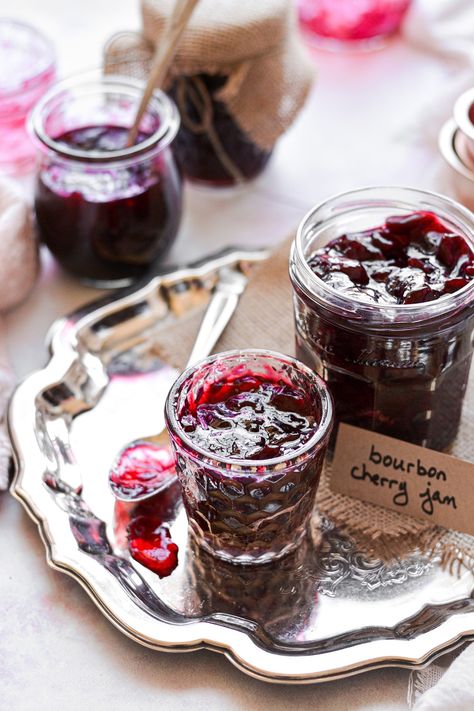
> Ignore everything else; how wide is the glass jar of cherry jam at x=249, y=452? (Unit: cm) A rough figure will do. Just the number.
6
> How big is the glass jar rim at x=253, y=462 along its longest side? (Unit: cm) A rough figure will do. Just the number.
6
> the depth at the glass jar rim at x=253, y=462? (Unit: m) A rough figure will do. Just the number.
0.55
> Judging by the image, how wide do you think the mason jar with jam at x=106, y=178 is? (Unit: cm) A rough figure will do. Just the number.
7
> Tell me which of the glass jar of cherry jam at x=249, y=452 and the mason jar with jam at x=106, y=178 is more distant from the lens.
mason jar with jam
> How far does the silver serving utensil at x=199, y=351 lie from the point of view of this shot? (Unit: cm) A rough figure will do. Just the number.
68
